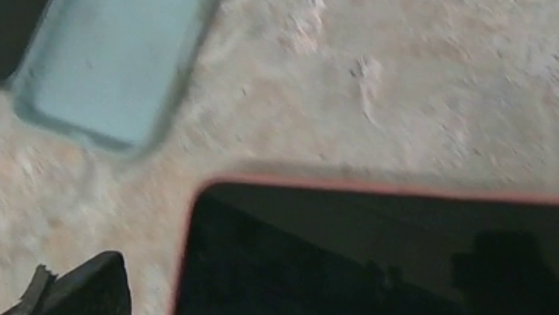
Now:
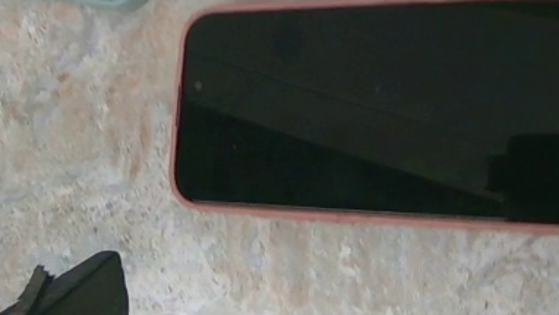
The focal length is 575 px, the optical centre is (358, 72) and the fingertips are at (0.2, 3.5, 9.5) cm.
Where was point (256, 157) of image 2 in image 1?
out of view
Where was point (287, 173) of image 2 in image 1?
out of view
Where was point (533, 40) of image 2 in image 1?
[546, 248]
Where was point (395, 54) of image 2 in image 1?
[408, 247]
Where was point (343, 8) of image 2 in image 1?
[358, 192]
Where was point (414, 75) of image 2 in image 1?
[426, 271]
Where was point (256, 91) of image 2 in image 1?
[262, 269]
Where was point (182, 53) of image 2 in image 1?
[188, 218]
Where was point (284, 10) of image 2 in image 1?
[298, 188]
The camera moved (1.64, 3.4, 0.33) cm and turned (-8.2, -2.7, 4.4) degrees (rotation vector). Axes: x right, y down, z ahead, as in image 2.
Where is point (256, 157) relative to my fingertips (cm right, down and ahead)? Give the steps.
In image 1: out of view, so can't triangulate
Depth by eye ≈ 19.6 cm
Right of the camera = (x − centre x) × depth / focal length = (256 − 358) × 19.6 / 575 = -3.5 cm
Down from the camera = (y − centre y) × depth / focal length = (157 − 72) × 19.6 / 575 = 2.9 cm
From the fingertips = (right, down, depth) − fingertips = (-3.5, 2.9, 19.6) − (0.2, 3.5, 9.5) = (-3.7, -0.6, 10.1) cm
Between the fingers? no
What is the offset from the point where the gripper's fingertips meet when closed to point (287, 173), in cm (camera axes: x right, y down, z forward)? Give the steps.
In image 1: out of view, so can't triangulate
Depth by eye ≈ 19.2 cm
Right of the camera = (x − centre x) × depth / focal length = (287 − 358) × 19.2 / 575 = -2.4 cm
Down from the camera = (y − centre y) × depth / focal length = (173 − 72) × 19.2 / 575 = 3.4 cm
From the fingertips = (right, down, depth) − fingertips = (-2.4, 3.4, 19.2) − (0.2, 3.5, 9.5) = (-2.6, -0.1, 9.7) cm
Between the fingers? no
